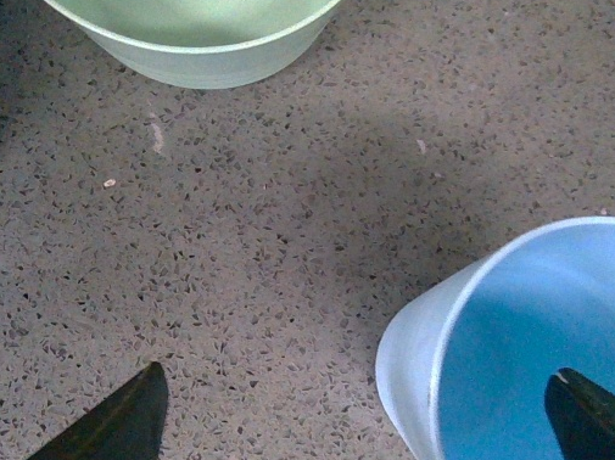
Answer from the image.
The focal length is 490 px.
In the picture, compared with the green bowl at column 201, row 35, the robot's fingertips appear lower.
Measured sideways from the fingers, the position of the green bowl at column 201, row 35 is 5 centimeters left.
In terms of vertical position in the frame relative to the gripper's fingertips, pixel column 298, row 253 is further up.
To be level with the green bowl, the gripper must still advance 13 centimeters.
